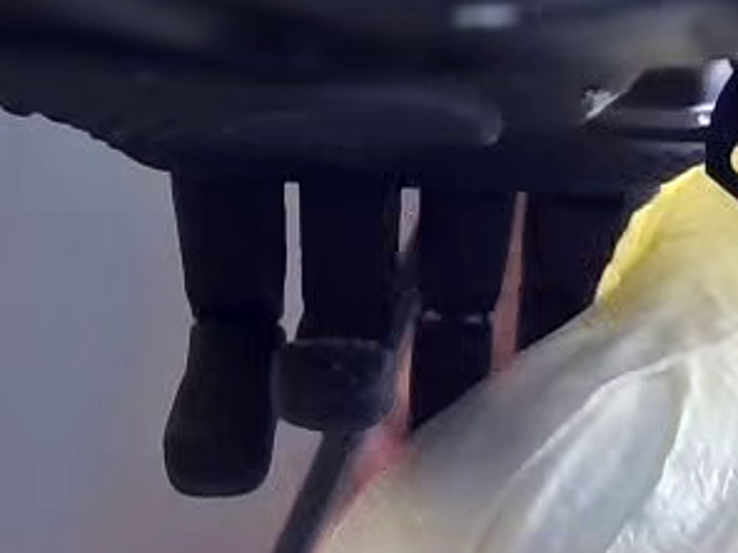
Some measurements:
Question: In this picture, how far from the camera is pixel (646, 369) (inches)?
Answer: 3.5 in

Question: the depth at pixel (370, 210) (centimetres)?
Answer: 12.2 cm

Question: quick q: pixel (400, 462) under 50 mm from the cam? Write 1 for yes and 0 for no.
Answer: 0

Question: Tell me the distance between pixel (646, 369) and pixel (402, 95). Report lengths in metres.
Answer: 0.049 m

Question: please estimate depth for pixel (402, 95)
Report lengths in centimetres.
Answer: 5.9 cm

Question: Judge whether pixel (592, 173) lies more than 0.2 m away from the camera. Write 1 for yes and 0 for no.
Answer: 0

